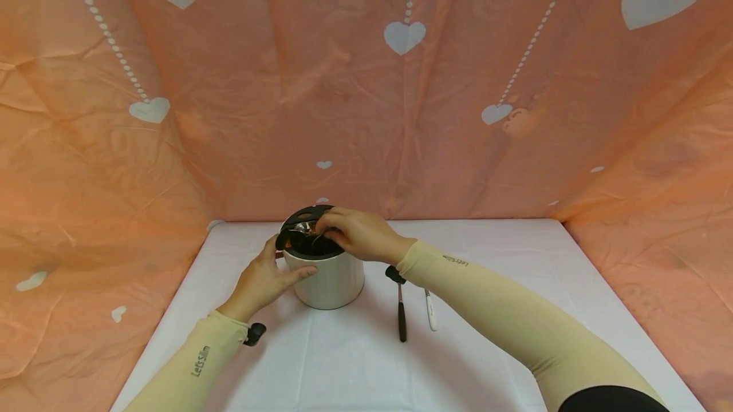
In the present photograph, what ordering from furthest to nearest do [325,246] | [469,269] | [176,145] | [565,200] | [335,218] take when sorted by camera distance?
[565,200] > [176,145] > [325,246] > [335,218] > [469,269]

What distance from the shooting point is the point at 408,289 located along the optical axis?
632 millimetres

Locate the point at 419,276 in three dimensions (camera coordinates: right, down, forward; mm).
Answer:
(67, 109, 372)

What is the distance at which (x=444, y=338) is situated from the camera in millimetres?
543

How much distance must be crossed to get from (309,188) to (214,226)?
33.2 centimetres

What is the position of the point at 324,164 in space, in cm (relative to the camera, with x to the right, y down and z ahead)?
(-9.9, -9.8, 58.3)

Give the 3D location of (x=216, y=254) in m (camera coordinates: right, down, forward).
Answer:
(-0.396, 0.141, 0.699)

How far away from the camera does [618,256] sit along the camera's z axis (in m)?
0.65

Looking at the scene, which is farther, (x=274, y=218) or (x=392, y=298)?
(x=274, y=218)

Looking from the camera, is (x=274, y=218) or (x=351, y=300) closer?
(x=351, y=300)

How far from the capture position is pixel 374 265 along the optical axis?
678 mm

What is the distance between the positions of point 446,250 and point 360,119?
1.394ft

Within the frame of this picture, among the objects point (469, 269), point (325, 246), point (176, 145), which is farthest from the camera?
point (176, 145)

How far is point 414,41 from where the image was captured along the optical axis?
0.40 meters

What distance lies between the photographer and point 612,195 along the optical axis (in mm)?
664

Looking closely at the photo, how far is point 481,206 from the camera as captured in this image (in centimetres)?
76.0

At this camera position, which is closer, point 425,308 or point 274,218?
point 425,308

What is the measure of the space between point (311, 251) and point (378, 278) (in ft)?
0.79

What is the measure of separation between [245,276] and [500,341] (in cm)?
38.9

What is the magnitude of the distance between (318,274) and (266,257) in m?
0.10

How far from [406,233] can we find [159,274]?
1.896 ft

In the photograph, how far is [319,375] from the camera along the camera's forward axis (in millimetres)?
495

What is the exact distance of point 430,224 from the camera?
30.84 inches
